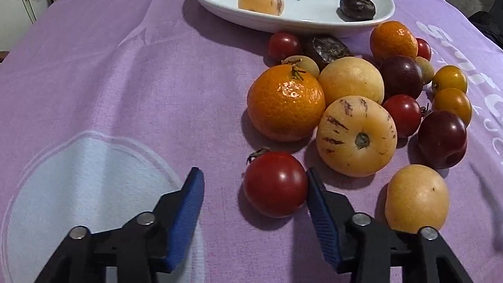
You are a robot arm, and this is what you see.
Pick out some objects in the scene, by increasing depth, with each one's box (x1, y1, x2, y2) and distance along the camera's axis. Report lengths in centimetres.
small tan fruit: [385, 164, 449, 233]; 9.6 cm
red cherry tomato: [243, 151, 308, 218]; 10.3 cm
small tan fruit: [316, 96, 397, 177]; 11.5 cm
red cherry tomato: [382, 94, 422, 138]; 13.7 cm
small tan fruit: [319, 57, 384, 106]; 13.8 cm
small tan fruit: [281, 55, 320, 78]; 16.5 cm
small tan fruit: [415, 57, 434, 85]; 17.6 cm
red cherry tomato: [268, 32, 302, 61]; 18.6 cm
red cherry tomato: [416, 38, 432, 61]; 19.6 cm

